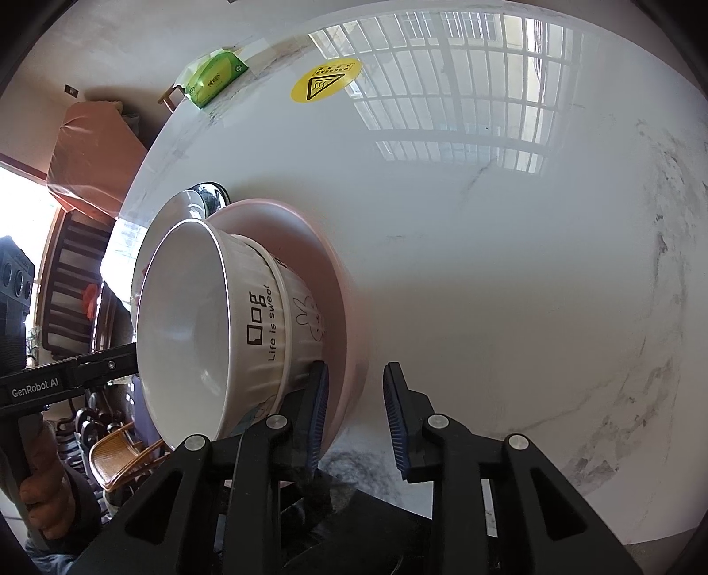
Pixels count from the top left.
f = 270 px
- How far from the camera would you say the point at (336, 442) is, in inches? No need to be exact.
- 7 in.
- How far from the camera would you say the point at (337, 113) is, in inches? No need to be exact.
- 9 in.
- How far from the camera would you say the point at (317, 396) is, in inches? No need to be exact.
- 4 in.
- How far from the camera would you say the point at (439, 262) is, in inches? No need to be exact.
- 6 in.
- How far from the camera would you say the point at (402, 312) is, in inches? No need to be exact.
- 7 in.
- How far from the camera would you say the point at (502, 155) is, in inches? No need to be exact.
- 6 in.
